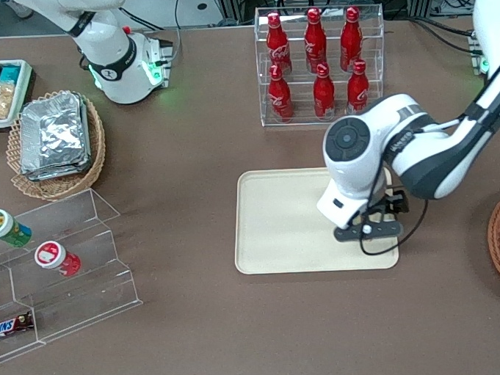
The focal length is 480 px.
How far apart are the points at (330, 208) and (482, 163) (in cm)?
54.2
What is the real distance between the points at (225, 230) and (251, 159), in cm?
19.7
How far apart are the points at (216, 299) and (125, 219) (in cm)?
30.8
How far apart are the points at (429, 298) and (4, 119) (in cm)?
113.3
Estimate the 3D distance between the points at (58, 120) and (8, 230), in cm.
40.2
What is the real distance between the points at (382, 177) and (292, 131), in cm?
52.0
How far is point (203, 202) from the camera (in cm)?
118.1
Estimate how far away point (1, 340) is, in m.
1.06
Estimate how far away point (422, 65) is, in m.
1.30
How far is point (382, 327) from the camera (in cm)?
104.6
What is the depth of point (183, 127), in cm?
126.9
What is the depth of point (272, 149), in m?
1.23
